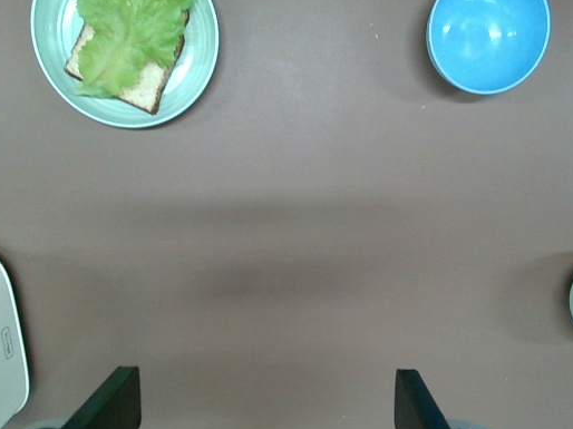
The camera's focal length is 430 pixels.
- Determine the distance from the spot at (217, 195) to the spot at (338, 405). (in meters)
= 0.329
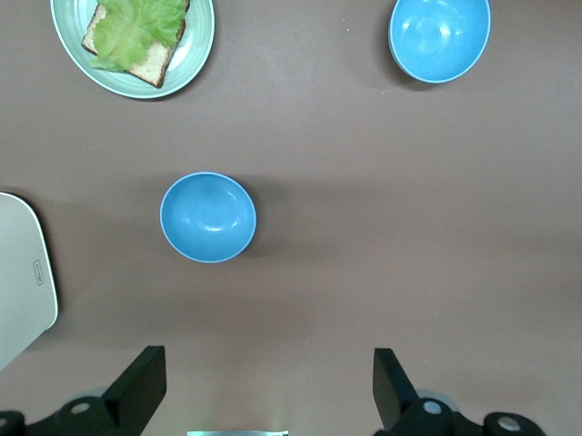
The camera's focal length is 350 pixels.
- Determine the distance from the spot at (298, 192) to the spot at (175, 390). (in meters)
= 0.425
